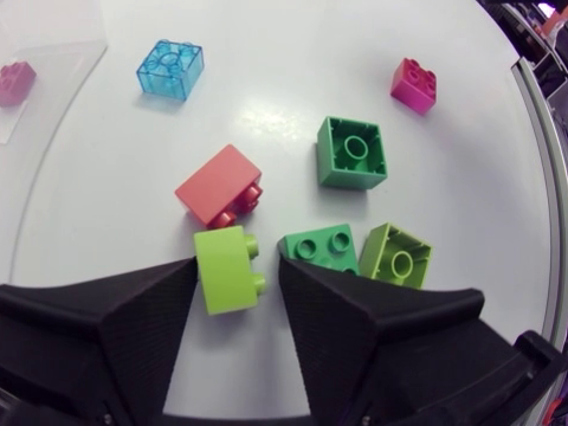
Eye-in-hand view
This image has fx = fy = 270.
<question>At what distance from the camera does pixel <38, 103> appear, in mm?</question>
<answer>121</answer>
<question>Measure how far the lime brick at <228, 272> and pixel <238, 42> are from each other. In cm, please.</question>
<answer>16.2</answer>
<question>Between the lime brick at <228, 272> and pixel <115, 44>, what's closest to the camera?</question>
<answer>lime brick at <228, 272></answer>
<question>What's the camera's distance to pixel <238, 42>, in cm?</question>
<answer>16.4</answer>
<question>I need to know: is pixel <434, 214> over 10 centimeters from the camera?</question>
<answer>yep</answer>
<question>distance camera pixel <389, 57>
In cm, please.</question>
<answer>19.2</answer>
